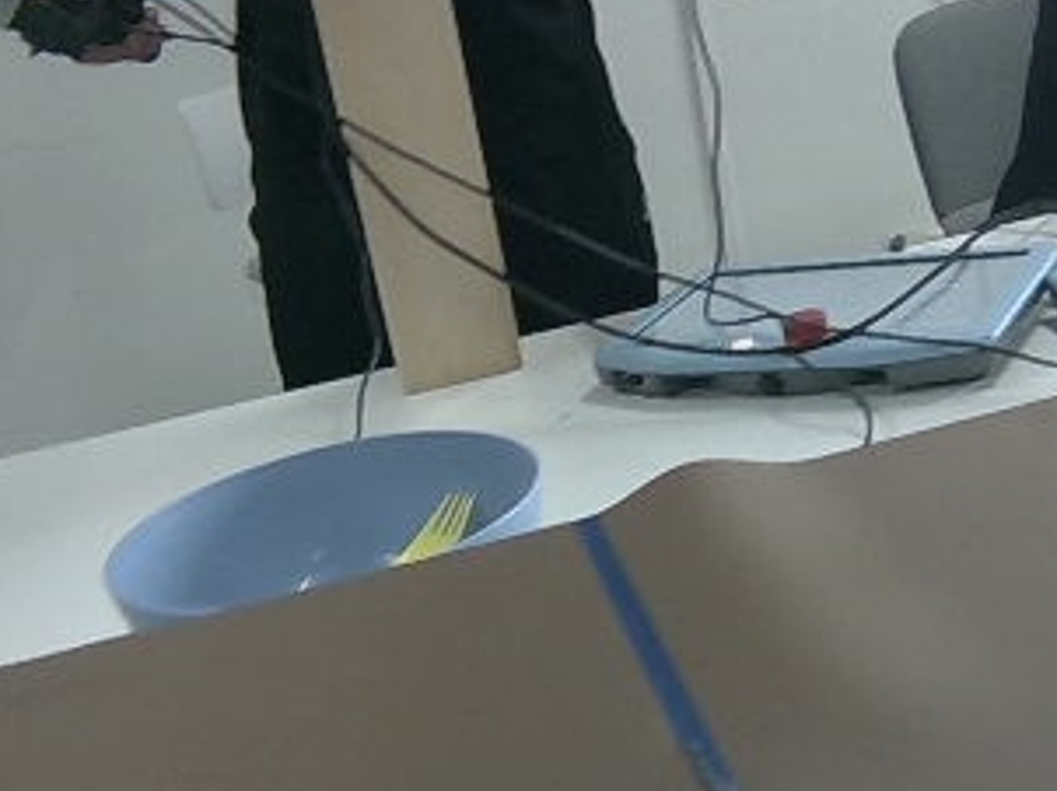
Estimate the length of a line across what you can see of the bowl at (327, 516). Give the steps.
Real size ~ 19.6 cm
Edges: (108, 574), (537, 458)
Size in pixels = sqrt((537 - 108)**2 + (574 - 458)**2) = 444 px
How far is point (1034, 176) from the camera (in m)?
1.571
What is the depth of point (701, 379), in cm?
109.7
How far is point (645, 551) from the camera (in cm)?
61.8
